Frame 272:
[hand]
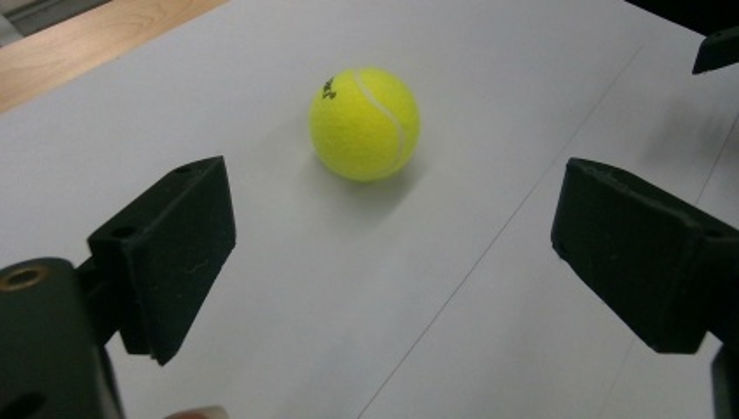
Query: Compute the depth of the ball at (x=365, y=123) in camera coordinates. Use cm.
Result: Around 19.8 centimeters
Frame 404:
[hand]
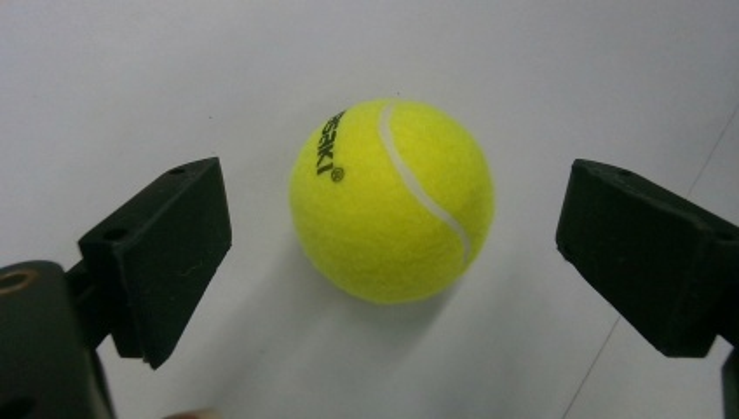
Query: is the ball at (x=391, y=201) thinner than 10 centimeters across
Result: Yes
